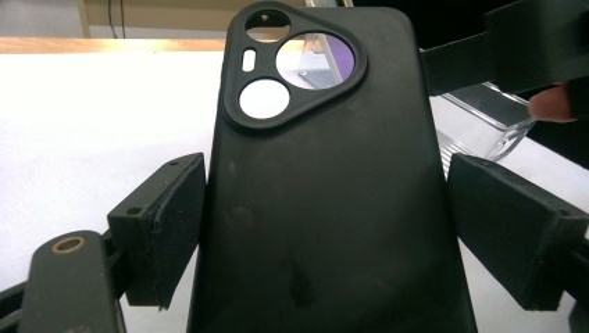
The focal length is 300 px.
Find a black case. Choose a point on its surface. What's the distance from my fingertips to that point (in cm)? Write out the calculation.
Where the fingertips would meet: pixel (321, 172), depth ≈ 11.2 cm
Black case: pixel (329, 253), depth ≈ 8.2 cm
Ahead = object depth - fingertip depth = 8.2 - 11.2 = -3.0 cm
Right of the fingertips ≈ 0.0 cm
Down from the fingertips ≈ 2.2 cm
Straight-line distance = √(ahead² + right² + down²) = √((-3.0)² + 0.0² + 2.2²) = 3.7 cm
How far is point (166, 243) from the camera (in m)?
0.067
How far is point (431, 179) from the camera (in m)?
0.089
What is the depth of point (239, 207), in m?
0.086
